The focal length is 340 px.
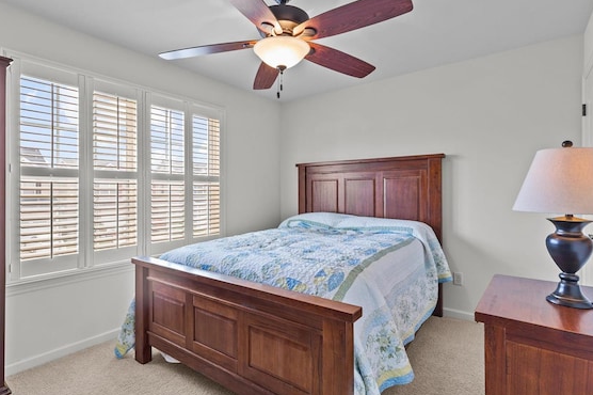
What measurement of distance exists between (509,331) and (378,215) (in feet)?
8.00

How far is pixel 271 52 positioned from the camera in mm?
1899

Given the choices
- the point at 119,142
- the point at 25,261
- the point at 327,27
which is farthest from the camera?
the point at 119,142

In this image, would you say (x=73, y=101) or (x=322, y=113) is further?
(x=322, y=113)

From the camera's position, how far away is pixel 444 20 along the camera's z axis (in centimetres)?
251

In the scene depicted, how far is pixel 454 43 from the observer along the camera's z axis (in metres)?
2.90

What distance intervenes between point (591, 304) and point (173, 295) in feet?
7.01

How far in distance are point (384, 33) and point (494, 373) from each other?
2389 millimetres

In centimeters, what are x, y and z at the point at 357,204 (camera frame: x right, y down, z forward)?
(69, 8, 387)

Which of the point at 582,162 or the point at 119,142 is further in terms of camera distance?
the point at 119,142

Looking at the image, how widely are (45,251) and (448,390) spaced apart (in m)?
2.87

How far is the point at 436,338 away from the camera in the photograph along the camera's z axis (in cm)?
287

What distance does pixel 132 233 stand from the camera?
290 centimetres

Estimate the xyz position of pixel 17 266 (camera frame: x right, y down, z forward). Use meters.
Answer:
(-1.92, 0.47, 2.23)

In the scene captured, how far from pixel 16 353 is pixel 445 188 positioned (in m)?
3.79

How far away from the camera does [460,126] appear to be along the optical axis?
333 centimetres

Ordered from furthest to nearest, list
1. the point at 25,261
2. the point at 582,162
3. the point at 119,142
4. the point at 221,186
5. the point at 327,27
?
the point at 221,186 → the point at 119,142 → the point at 25,261 → the point at 327,27 → the point at 582,162

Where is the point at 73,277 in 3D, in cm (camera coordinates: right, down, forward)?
(-173, 61, 253)

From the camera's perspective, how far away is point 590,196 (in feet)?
4.20

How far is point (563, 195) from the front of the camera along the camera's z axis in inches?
51.6

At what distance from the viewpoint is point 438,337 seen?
2.89m

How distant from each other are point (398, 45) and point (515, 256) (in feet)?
7.00

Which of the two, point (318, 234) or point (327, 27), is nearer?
point (327, 27)
